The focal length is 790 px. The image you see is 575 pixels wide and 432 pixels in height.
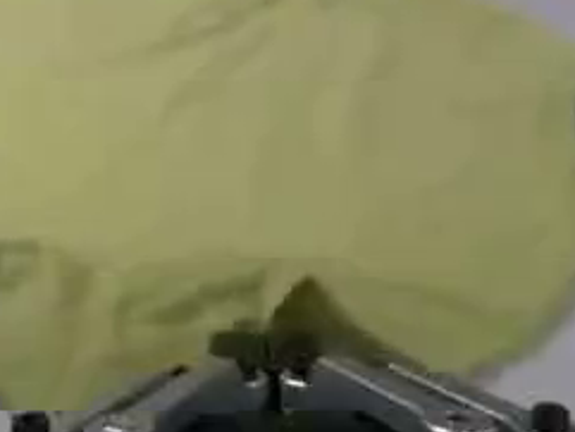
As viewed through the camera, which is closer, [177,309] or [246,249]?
[177,309]

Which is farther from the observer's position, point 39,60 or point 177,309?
point 39,60

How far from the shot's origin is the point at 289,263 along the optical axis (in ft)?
1.046

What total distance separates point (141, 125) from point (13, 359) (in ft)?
0.618

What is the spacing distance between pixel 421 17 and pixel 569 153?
209mm

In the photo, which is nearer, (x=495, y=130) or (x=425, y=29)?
(x=495, y=130)

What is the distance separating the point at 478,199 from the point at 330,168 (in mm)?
72

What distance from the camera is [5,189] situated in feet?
1.217

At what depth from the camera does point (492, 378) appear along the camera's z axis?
0.893 feet

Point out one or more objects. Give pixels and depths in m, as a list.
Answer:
- shirt [192, 130]: 0.425 m

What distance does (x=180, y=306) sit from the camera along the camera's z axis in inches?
11.33

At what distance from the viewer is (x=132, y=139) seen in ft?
1.360

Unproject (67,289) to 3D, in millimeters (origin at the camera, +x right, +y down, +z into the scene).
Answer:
(-84, 28, 297)

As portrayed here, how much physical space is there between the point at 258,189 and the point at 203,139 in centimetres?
5.9

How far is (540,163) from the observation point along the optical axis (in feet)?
1.280

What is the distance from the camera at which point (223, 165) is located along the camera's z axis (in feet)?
1.285

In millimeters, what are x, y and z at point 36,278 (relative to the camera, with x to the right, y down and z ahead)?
(-98, 24, 303)

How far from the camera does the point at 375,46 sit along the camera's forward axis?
0.525 m
